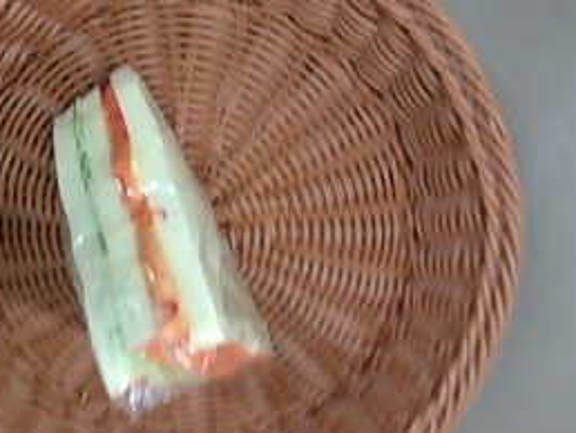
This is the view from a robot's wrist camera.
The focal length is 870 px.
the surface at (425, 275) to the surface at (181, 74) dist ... 14.7 cm.
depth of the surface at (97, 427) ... 42.6 cm.
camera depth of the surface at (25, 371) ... 42.5 cm.
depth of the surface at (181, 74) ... 39.9 cm.
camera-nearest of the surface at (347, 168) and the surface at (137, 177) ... The surface at (137, 177).
